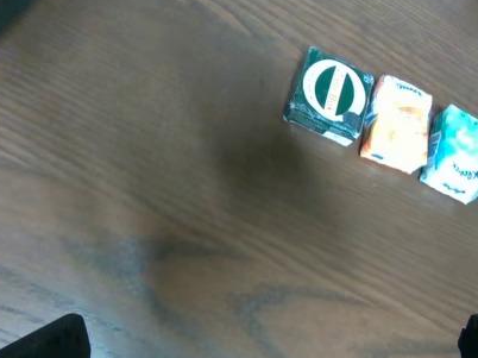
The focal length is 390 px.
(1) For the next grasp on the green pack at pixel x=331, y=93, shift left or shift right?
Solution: Aligning the TCP with the green pack at pixel x=331, y=93 requires a shift to the right.
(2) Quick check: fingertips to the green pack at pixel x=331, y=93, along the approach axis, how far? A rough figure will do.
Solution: To be level with the green pack at pixel x=331, y=93, the gripper must still advance 25cm.
